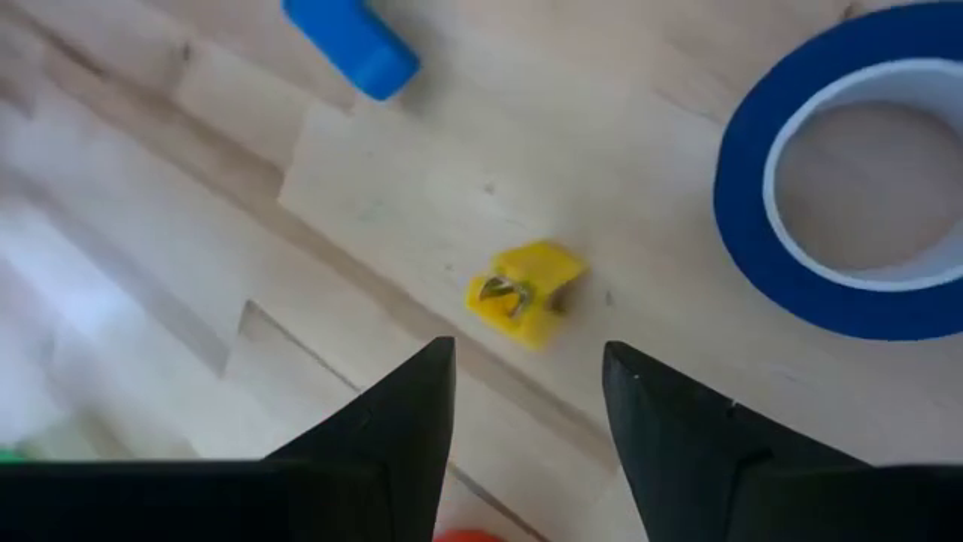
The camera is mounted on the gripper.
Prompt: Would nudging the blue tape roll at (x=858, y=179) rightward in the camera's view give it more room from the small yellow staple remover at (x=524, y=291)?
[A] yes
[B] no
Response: A

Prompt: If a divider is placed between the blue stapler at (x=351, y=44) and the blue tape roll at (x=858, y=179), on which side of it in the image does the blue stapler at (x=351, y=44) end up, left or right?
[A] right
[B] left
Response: B

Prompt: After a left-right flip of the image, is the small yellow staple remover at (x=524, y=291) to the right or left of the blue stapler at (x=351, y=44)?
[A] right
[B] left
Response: B

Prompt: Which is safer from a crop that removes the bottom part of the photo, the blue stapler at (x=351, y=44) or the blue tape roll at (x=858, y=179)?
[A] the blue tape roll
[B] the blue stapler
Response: B

